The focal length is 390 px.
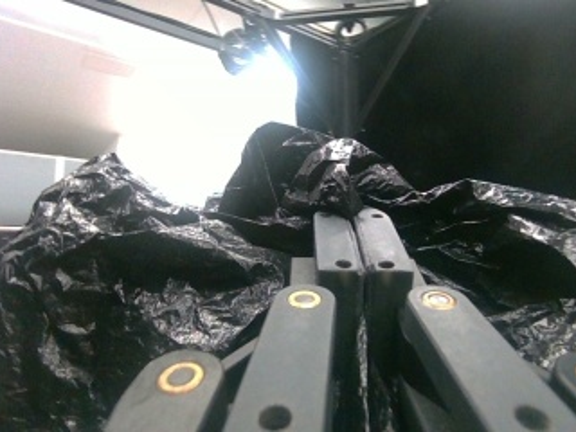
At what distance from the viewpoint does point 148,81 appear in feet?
8.048

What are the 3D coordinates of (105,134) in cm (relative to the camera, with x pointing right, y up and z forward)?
(-122.1, 55.0, 268.4)

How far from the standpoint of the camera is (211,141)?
2.798m

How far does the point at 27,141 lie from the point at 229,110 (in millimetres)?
1236

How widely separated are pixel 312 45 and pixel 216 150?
4.263ft

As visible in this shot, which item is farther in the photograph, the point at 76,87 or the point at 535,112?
the point at 76,87

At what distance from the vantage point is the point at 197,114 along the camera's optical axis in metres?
2.688

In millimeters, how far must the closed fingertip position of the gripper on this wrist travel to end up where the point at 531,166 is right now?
1250

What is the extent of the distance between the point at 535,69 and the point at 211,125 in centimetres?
204.8

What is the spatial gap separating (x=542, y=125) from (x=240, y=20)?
122.2 cm

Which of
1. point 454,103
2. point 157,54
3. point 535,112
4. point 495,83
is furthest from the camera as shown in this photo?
point 157,54

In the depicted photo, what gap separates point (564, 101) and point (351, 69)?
892 millimetres

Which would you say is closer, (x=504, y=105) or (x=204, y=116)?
(x=504, y=105)

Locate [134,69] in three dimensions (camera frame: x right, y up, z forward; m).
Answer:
(-0.905, 0.868, 2.353)

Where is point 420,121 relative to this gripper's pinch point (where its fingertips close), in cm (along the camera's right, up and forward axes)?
(49.3, 36.9, 135.6)

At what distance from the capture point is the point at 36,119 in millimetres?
2380

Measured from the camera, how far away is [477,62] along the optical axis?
1.247m

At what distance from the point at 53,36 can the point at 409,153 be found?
6.216 ft

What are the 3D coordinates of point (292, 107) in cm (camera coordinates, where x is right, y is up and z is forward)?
(2.3, 47.0, 168.9)

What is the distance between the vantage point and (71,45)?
6.970 ft

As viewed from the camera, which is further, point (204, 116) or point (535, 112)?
point (204, 116)

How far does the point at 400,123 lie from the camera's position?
5.067 feet

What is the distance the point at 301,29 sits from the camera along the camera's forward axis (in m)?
1.596

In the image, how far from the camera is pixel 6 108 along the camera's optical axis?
223.7cm

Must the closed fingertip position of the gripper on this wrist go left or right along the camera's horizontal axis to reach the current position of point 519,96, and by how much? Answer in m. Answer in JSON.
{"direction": "right", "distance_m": 0.685}

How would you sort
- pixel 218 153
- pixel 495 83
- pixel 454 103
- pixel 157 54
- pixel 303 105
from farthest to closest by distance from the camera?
1. pixel 218 153
2. pixel 157 54
3. pixel 303 105
4. pixel 454 103
5. pixel 495 83
